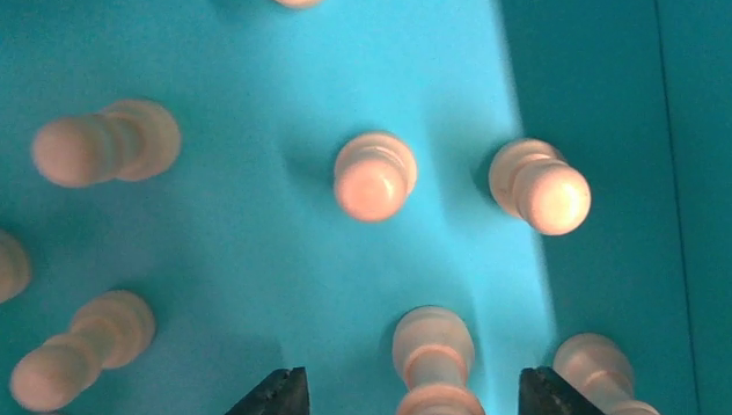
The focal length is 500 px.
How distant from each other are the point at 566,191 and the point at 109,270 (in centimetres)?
9.6

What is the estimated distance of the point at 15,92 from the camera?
106 mm

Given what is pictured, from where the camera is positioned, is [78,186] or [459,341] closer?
[78,186]

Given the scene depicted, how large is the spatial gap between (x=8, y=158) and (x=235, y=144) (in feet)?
0.157

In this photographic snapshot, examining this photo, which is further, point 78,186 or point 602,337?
point 602,337

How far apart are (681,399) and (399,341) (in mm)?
69

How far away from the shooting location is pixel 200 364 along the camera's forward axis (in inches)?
4.60

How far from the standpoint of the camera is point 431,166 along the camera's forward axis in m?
0.104

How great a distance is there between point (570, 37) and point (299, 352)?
0.088m

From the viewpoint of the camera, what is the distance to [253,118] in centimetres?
10.4

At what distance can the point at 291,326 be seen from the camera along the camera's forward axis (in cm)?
11.3

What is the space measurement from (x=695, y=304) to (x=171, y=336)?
0.380ft

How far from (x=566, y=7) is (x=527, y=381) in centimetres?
7.1

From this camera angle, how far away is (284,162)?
0.106m

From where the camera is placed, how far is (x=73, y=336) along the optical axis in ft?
0.320

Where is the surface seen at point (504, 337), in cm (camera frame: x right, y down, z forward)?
(3.1, 2.9, 11.1)

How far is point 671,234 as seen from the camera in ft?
0.338

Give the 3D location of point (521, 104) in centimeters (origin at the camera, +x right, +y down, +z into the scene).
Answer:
(3.2, -2.1, 10.0)

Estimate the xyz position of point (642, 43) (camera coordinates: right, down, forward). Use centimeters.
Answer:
(5.5, -3.2, 9.5)

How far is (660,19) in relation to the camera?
94 millimetres
